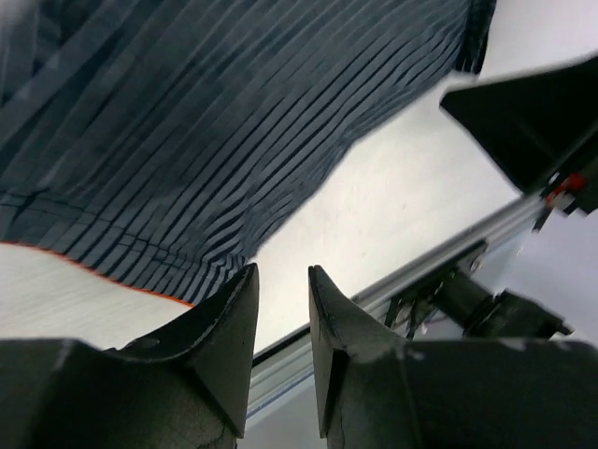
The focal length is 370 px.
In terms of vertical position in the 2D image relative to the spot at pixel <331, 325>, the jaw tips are further up.
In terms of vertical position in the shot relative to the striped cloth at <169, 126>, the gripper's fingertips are further down.
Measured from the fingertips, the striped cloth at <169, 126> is 3.1 in away.
